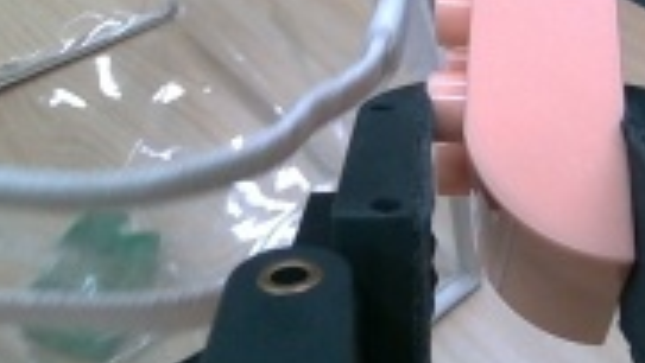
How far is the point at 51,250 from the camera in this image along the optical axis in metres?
0.352

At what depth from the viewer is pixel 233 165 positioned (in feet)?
0.408

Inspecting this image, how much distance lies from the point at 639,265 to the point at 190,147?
322mm

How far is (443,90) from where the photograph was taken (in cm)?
10.6

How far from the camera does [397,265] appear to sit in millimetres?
75

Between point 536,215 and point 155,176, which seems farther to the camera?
point 155,176

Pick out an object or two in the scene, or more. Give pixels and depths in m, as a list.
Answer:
- pink brick (550, 129): 0.094 m

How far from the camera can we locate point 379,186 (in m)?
0.080

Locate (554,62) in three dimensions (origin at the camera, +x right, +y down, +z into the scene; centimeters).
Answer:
(3.2, -1.6, 10.2)

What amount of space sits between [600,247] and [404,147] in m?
0.025

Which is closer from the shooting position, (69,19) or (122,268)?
(122,268)

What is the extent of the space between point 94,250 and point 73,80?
0.111m

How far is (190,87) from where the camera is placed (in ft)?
1.367

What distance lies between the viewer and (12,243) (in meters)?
0.355

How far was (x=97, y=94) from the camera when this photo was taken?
0.413m

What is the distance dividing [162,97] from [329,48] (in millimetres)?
94

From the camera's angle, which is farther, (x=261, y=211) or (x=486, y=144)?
(x=261, y=211)

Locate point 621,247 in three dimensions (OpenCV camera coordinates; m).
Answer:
(0.034, 0.008, 0.085)
